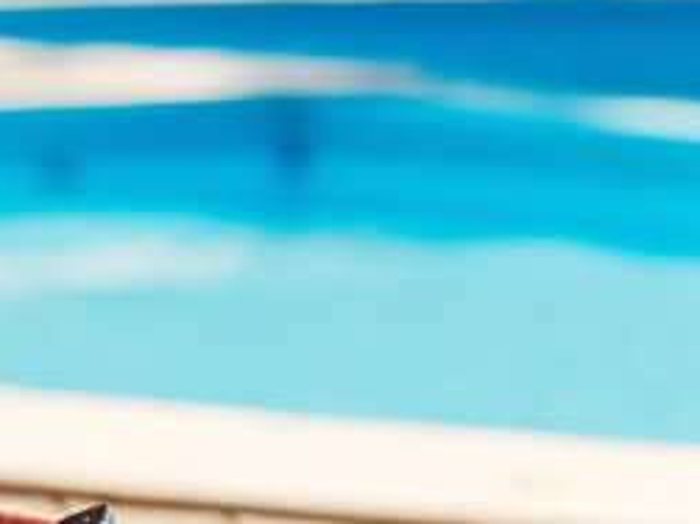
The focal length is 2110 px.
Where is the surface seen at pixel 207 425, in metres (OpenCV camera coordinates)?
(-0.23, 0.26, 3.38)

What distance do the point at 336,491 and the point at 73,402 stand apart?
0.66 m

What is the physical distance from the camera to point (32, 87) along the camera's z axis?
8.04m

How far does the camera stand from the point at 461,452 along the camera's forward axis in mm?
3296

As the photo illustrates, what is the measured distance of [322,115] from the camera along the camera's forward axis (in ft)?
27.5

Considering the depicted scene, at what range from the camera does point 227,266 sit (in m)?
7.11

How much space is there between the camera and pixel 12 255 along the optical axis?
7145 millimetres

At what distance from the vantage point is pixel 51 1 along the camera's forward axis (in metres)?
11.3

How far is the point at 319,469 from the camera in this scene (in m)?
3.13

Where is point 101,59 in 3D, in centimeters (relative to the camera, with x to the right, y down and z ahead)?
(-103, -85, 882)

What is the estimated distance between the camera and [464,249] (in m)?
7.50

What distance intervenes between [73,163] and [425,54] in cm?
390

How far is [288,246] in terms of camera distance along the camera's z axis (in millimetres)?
7480

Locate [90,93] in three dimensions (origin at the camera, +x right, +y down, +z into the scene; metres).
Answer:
(-0.98, -0.64, 8.01)
